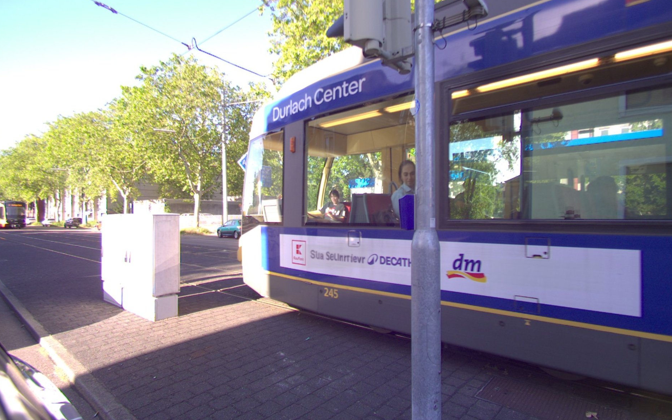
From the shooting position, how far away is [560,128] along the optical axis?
2584mm

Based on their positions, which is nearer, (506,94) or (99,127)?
(506,94)

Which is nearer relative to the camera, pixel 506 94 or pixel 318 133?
pixel 506 94

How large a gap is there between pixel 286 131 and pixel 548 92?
9.64 ft

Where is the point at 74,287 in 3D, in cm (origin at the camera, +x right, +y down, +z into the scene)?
(-522, 151, 705)

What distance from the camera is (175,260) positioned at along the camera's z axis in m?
4.82

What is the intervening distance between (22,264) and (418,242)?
1301 cm

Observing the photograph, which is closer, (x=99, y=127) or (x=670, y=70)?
(x=670, y=70)

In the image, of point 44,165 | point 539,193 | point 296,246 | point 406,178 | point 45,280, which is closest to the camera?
point 539,193

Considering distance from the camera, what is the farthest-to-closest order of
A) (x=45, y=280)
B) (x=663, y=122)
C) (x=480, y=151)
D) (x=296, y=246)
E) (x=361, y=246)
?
(x=45, y=280)
(x=480, y=151)
(x=296, y=246)
(x=361, y=246)
(x=663, y=122)

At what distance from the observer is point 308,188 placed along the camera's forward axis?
7.27 metres

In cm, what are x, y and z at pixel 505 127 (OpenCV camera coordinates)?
(129, -62, 276)

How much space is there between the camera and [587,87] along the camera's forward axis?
2.48m

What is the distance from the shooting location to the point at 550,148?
260cm

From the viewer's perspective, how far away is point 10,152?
5848 cm

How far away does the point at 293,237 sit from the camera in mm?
4309

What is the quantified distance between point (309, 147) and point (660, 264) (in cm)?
516

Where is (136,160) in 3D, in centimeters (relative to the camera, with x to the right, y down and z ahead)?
(-1963, -468, 3482)

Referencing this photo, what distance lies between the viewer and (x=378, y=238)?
3.52 m

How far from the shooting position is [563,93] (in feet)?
8.42

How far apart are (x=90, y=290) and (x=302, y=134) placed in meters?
4.90

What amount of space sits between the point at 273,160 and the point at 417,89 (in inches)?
119

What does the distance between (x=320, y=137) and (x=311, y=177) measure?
2.99ft
